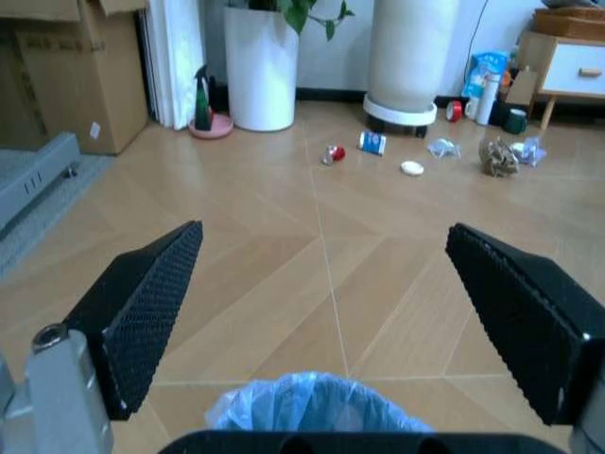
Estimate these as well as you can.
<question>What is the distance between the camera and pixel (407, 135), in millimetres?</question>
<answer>1649</answer>
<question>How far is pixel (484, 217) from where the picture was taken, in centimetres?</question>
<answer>109.7</answer>
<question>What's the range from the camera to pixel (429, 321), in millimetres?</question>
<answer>734</answer>
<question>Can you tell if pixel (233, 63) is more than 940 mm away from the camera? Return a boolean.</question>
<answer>True</answer>
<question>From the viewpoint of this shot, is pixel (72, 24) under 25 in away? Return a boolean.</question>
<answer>False</answer>
